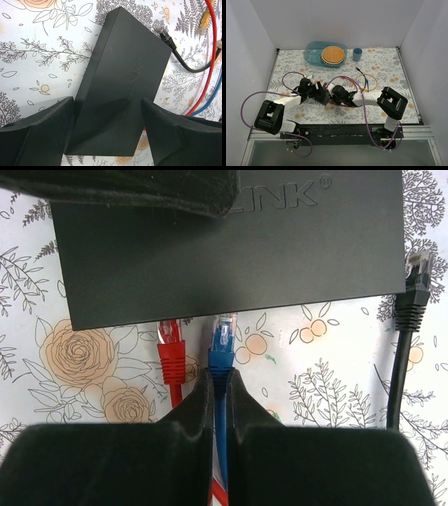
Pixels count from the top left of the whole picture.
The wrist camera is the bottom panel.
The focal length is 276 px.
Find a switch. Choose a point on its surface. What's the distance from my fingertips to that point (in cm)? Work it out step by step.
Where the fingertips would meet: pixel (221, 376), depth ≈ 14.9 cm
Switch: pixel (231, 247), depth ≈ 12.4 cm
Ahead = object depth − fingertip depth = 12.4 − 14.9 = -2.5 cm
Right of the fingertips ≈ 0.5 cm
Down from the fingertips ≈ -6.1 cm
Straight-line distance = √(ahead² + right² + down²) = √((-2.5)² + 0.5² + (-6.1)²) = 6.6 cm
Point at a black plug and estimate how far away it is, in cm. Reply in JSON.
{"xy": [413, 285], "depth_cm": 14.5}
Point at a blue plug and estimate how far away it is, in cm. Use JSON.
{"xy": [223, 334], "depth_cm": 14.0}
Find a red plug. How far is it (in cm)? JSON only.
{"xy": [170, 354], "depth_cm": 14.1}
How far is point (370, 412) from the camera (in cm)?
16.4
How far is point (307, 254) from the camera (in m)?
0.126
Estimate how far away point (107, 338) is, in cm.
15.2
